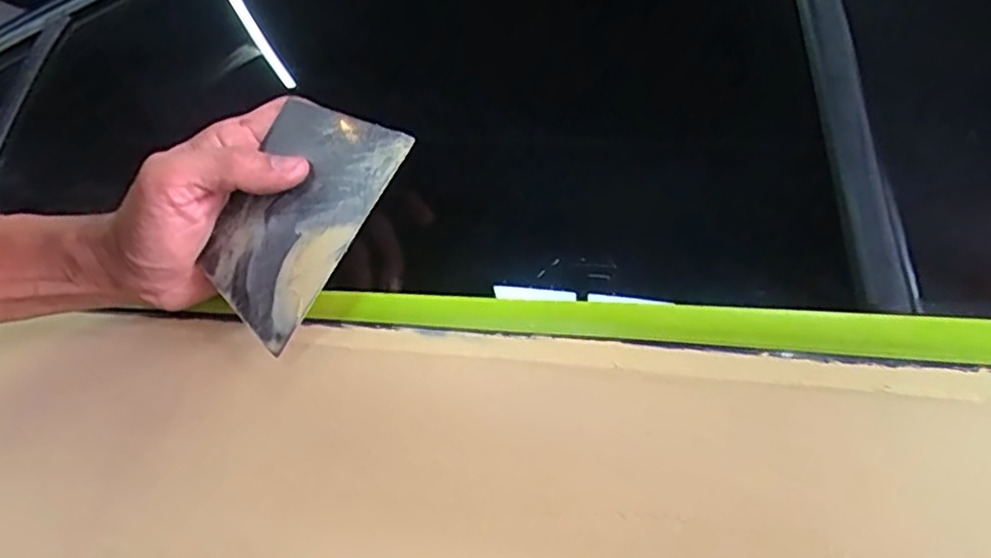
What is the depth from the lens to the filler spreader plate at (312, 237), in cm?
33.4
